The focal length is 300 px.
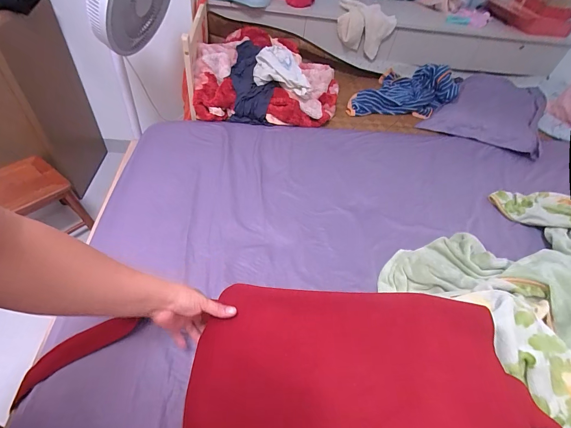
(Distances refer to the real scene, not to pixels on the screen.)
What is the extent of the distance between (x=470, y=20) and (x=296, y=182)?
109.1 cm

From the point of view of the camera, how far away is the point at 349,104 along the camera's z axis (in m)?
1.140

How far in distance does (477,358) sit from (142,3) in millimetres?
1075

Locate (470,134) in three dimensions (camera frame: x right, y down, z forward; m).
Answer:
(0.652, -0.282, 1.063)

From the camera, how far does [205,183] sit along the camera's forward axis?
84.3cm

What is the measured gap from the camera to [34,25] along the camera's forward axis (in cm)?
110.0

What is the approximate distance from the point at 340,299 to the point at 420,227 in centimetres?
41.5

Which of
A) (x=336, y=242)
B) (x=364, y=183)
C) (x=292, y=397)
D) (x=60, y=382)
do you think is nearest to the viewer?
(x=292, y=397)

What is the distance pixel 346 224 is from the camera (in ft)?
2.556

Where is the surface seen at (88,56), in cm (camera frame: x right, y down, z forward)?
(-70.6, -56.5, 108.0)

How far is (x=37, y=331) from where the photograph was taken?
0.935m

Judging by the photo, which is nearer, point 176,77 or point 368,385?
point 368,385

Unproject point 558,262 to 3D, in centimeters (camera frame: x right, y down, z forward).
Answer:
(58.5, 10.5, 64.6)

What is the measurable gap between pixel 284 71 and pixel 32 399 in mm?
1041

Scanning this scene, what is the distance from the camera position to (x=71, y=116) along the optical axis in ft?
4.779

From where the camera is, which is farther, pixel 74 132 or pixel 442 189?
pixel 74 132

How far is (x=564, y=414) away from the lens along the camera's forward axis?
1.501 feet

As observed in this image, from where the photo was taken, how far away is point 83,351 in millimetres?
525

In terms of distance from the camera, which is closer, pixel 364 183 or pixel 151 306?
pixel 151 306

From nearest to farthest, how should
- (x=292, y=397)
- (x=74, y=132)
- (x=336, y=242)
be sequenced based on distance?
(x=292, y=397)
(x=336, y=242)
(x=74, y=132)

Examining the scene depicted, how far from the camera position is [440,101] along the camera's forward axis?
120.3 cm

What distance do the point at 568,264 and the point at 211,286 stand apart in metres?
0.762

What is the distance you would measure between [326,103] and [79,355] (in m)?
1.006
